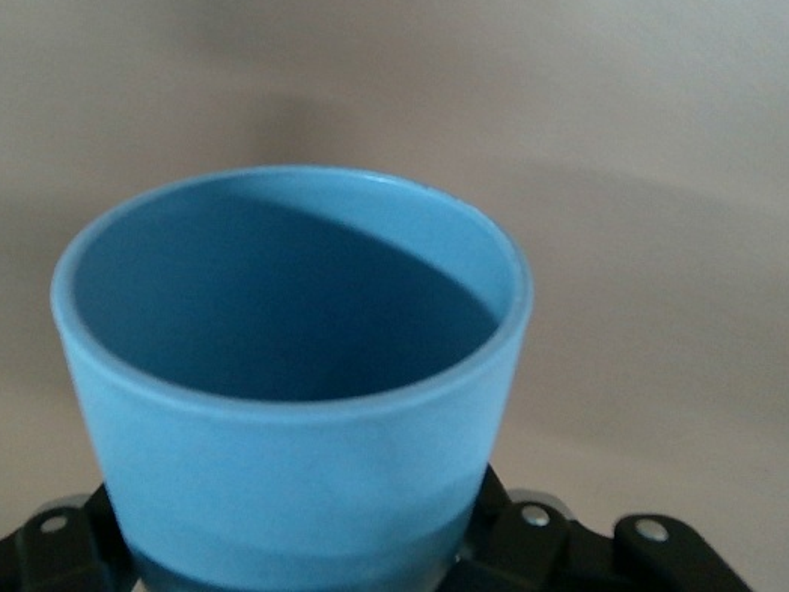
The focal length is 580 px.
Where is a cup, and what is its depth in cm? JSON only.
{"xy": [291, 336], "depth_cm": 14.8}
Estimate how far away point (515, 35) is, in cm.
19.5
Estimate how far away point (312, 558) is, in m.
0.089
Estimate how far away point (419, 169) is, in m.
0.221
